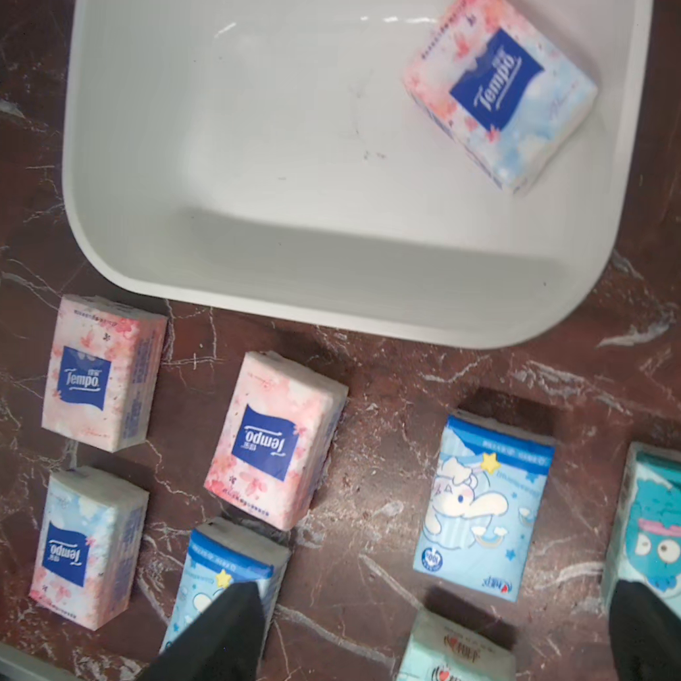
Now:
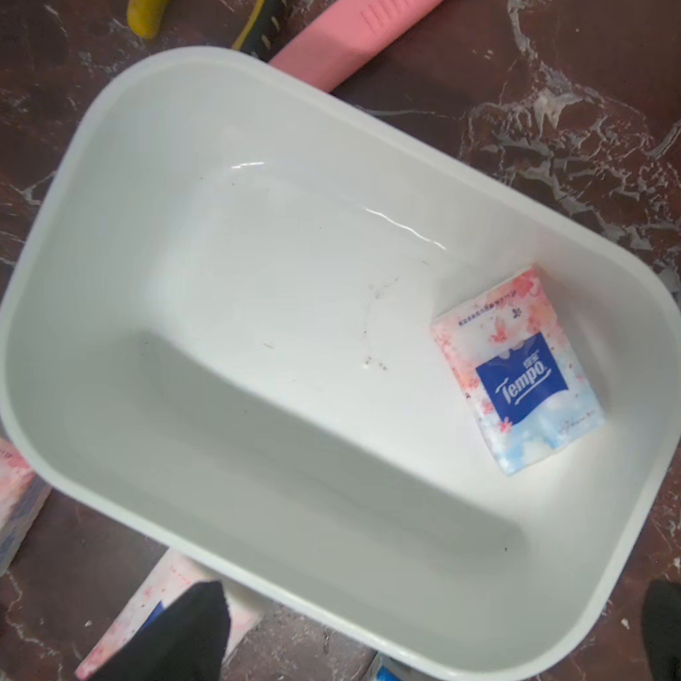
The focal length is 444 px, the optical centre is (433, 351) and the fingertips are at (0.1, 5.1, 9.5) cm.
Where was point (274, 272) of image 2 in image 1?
[269, 115]
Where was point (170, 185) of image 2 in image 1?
[169, 71]
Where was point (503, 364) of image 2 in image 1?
[473, 76]
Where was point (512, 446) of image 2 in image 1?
[506, 152]
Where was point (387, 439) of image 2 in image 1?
[402, 220]
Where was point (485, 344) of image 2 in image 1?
[451, 65]
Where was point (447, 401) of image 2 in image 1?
[447, 163]
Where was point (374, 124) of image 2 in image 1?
out of view
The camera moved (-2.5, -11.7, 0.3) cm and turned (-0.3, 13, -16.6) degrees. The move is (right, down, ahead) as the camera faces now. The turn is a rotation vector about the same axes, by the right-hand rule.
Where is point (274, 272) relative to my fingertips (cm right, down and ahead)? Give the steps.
Match in image 1: (269, 115)
Lens distortion: small
Corrected for the turn = (269, 115) rotated by (0.3, -13, 16.6) degrees = (230, 32)
Disparity in y = 32 - 272 = -240 px
Pixels from centre = 32 - 351 = -319 px
Depth = (focal length × move down - pixels from centre × move ahead) / disparity = (444 × (-11.7) - (-319) × 0.3) / (-240) = (-5194.8 - (-95.7)) / (-240) = -5099.1 / (-240) = 21.2 cm
Right of the camera ≈ -7.6 cm
Down from the camera ≈ -3.5 cm
From the fingertips = (right, down, depth) - fingertips = (-7.6, -3.5, 21.2) - (0.1, 5.1, 9.5) = (-7.7, -8.6, 11.7) cm
Would closing now pinch that exact spot? no
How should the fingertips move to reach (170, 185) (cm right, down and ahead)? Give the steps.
Match in image 1: (169, 71)
Lens distortion: small
Corrected for the turn = (169, 71) rotated by (0.3, -13, 16.6) degrees = (125, -68)
Disparity in y = -68 - 185 = -253 px
Pixels from centre = -68 - 351 = -419 px
Depth = (focal length × move down - pixels from centre × move ahead) / disparity = (444 × (-11.7) - (-419) × 0.3) / (-253) = (-5194.8 - (-125.7)) / (-253) = -5069.1 / (-253) = 20.0 cm
Right of the camera ≈ -11.9 cm
Down from the camera ≈ -7.0 cm
From the fingertips = (right, down, depth) - fingertips = (-11.9, -7.0, 20.0) - (0.1, 5.1, 9.5) = (-12.0, -12.1, 10.5) cm
Would closing now pinch that exact spot? no
